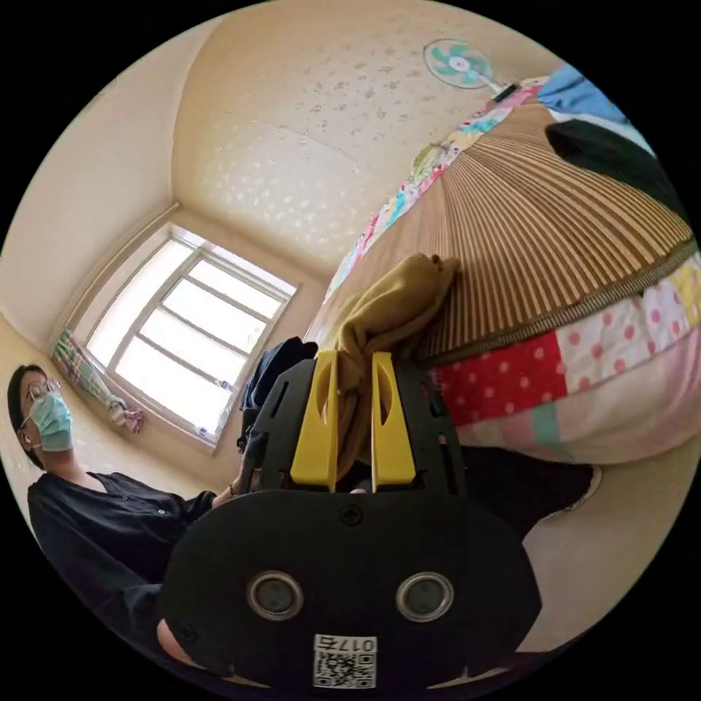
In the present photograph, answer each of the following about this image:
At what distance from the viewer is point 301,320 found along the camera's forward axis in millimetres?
2197

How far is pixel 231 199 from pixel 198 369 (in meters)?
1.932

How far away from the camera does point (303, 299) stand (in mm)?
2277

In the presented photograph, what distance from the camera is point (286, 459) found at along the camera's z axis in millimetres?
62

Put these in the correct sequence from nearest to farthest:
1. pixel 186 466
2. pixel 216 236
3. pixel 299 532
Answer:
pixel 299 532, pixel 186 466, pixel 216 236

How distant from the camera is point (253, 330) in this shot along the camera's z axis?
7.095 feet

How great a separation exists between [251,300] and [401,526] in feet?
8.638

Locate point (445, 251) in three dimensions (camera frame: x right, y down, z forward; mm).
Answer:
(175, -192, 319)

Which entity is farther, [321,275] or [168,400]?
[321,275]

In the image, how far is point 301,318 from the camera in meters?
2.206

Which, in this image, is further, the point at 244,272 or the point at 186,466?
the point at 244,272

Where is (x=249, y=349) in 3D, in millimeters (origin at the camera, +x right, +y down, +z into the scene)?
(-1101, -83, 2082)

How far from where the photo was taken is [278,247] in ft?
7.221

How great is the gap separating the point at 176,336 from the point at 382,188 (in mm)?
2492

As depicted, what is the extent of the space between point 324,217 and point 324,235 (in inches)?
8.53

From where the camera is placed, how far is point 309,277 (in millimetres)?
2384

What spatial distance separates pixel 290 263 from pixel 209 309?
113.2 cm

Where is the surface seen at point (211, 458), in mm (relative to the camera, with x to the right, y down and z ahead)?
(-1293, 955, 1502)

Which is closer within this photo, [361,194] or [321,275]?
[361,194]

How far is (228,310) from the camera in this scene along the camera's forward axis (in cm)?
208.9

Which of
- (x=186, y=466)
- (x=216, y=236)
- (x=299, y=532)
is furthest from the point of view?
(x=216, y=236)

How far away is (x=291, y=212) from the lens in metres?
1.746

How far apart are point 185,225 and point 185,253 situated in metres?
0.377
